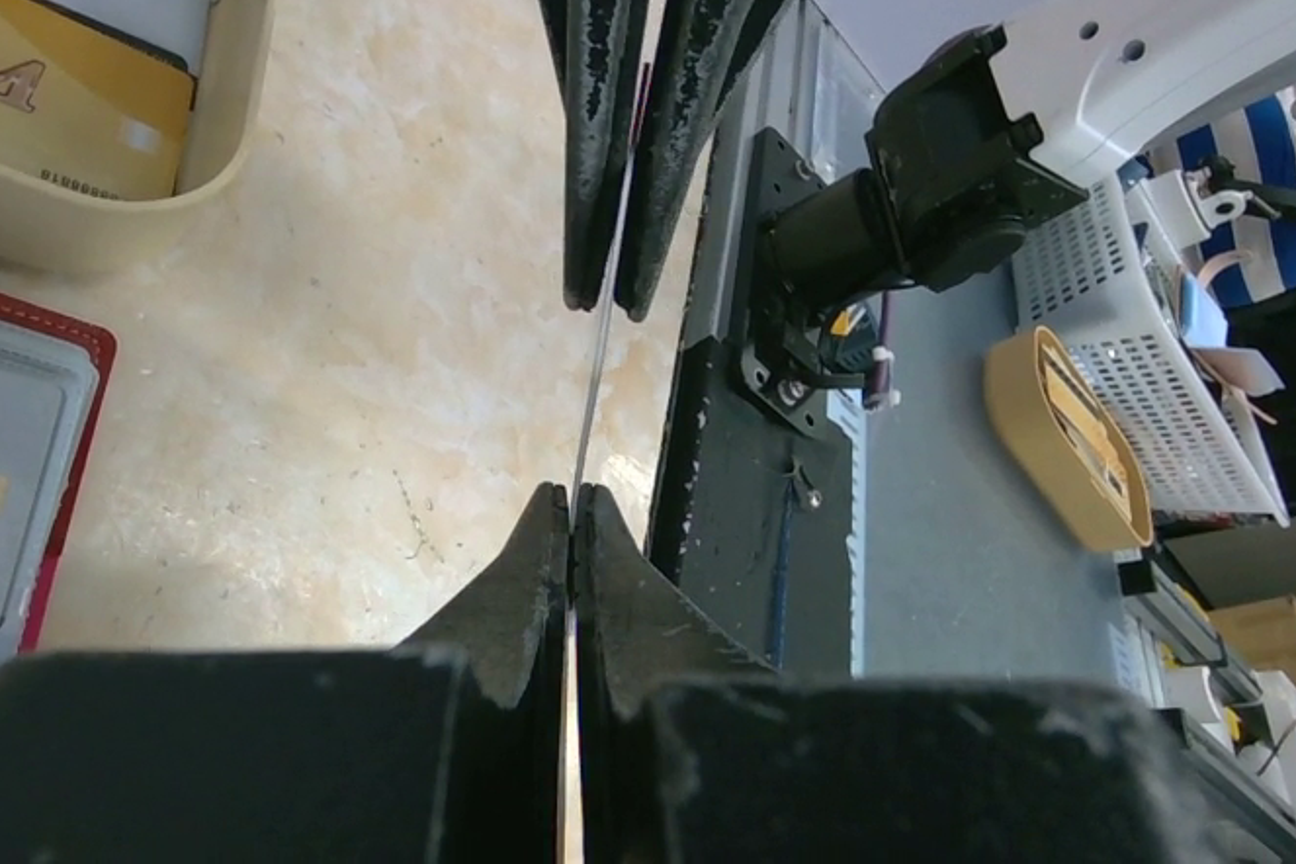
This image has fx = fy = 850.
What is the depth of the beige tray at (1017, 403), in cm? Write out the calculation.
Physical size: about 19.0 cm
Opposite edges: (1000, 345), (1135, 546)
Size in the image = sqrt((1135 - 1000)^2 + (546 - 345)^2) = 242 px
Distance from the camera = focal length * physical size / size in the image = 850 * 19.0 / 242 = 66.7 cm
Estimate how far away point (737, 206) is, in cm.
46.3
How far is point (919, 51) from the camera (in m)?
0.68
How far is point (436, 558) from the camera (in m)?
0.26
